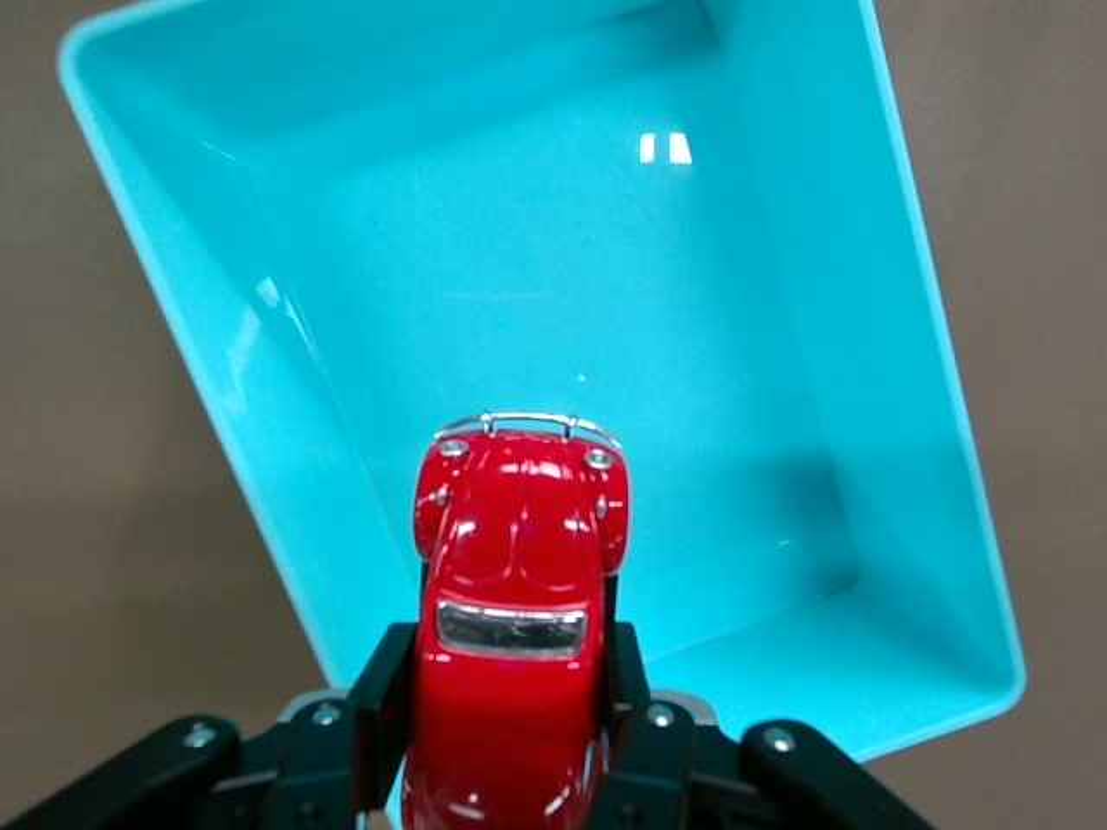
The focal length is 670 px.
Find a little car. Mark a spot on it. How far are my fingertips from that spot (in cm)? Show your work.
Where the fingertips would meet: pixel (513, 661), depth ~ 16.4 cm
Little car: pixel (521, 502), depth ~ 14.0 cm
Forward = object depth - fingertip depth = 14.0 - 16.4 = -2.4 cm
Right of the fingertips ~ 0.3 cm
Down from the fingertips ~ -4.2 cm
Straight-line distance = sqrt(forward**2 + right**2 + down**2) = sqrt((-2.4)**2 + 0.3**2 + (-4.2)**2) = 4.8 cm
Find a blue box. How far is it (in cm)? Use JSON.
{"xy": [628, 215], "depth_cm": 31.4}
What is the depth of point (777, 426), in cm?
33.7
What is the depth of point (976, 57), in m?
0.315
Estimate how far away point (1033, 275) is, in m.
0.334
